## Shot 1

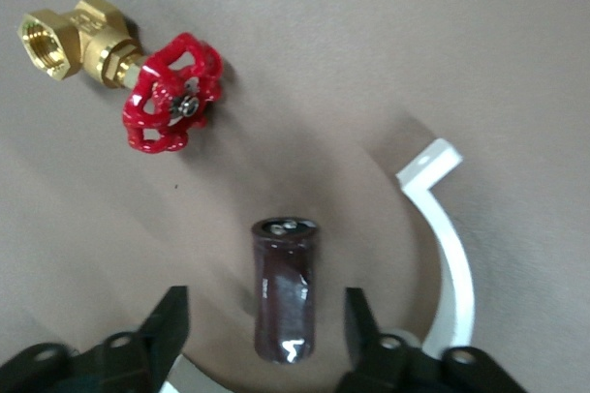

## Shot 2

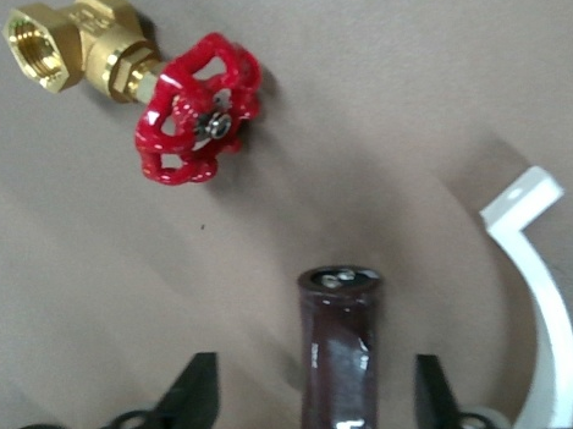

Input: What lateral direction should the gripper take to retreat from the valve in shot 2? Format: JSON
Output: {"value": "right"}
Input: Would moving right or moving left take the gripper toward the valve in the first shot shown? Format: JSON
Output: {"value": "left"}
